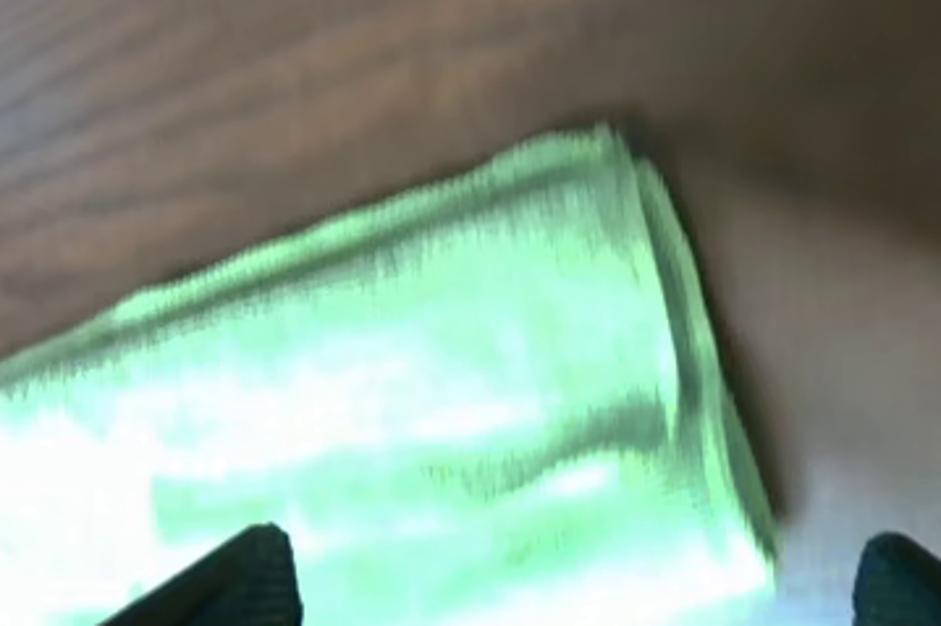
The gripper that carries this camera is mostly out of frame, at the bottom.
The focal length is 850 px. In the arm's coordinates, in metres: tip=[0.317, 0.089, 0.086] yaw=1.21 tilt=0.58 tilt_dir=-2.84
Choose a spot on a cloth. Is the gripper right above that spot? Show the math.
Cloth: at (423, 388)
Going straight down, the gripper lands at: (708, 479)
Gap right in the image ≈ -0.063 m
Gap up in the image ≈ 0.014 m
Image right, in the arm's axes = (cos(yaw), sin(yaw)) = (cos(1.21), sin(1.21)) = (0.353, 0.936)
Image up, in the arm's axes = (-sin(yaw), cos(yaw)) = (-0.936, 0.353)
Move = gap right × image right + gap up × image up = -0.063 × (0.353, 0.936) + 0.014 × (-0.936, 0.353) = (-0.035, -0.054) m
New position = tip + move = (0.317, 0.089) + (-0.035, -0.054) = (0.282, 0.035) m
Length of the move = √((-0.035)² + (-0.054)²) = 0.064 m
Lined up (within 0.02 m)? 0.064 ≥ 0.02, so no
